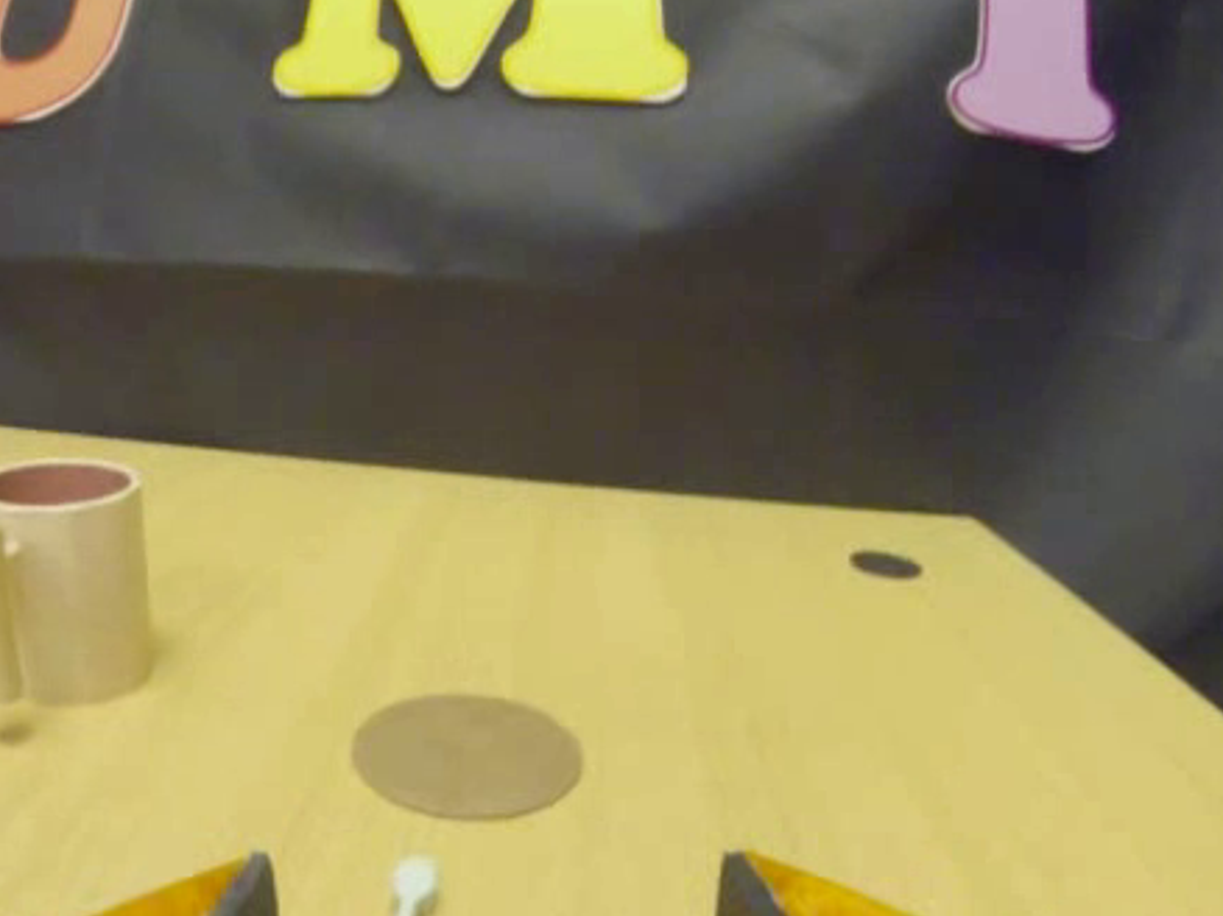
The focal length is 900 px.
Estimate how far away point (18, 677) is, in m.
0.294
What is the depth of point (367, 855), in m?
0.265
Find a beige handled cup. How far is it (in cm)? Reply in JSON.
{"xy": [51, 532], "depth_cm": 31.1}
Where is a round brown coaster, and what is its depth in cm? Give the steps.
Pixel: (462, 755)
Opposite edges: (353, 758), (579, 758)
Size in pixels = 579 − 353 = 226 px
Real size ≈ 8.8 cm
Distance from the camera = focal length × real size / size in pixels = 900 × 8.8 / 226 = 35.0 cm
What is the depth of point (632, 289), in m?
0.674
